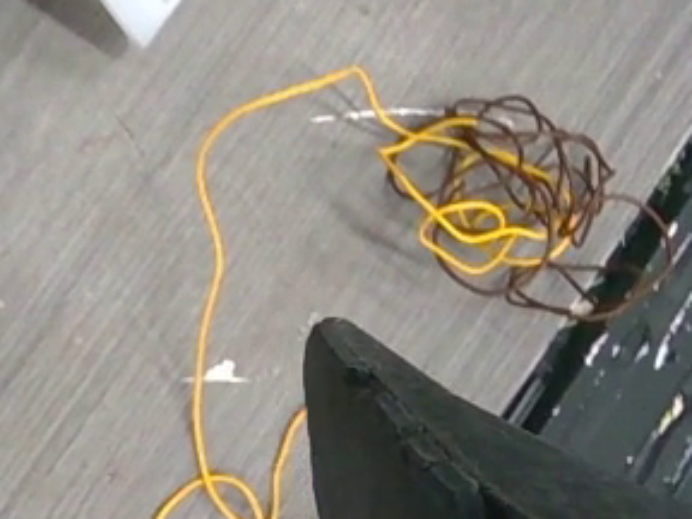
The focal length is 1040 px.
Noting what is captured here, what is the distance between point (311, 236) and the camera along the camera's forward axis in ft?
1.26

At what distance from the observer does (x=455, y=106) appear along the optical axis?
400mm

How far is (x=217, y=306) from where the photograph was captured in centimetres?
37.3

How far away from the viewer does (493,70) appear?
407 mm

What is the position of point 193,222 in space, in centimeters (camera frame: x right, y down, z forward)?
(-5.5, -1.3, 36.7)

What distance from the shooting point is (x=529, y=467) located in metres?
0.10

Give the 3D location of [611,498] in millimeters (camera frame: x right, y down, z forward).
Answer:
(20, 18, 88)

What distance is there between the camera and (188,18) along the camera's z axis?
0.36 meters

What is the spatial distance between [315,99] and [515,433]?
0.949 ft

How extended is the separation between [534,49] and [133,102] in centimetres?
15.5

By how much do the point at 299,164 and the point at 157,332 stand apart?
7.9cm

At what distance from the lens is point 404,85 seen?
39.4cm

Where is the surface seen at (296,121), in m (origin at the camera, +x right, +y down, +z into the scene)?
(-0.019, -0.050, 0.379)

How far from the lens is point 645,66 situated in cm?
43.0

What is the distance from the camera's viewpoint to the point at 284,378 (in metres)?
0.38

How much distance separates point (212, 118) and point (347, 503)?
10.27 inches
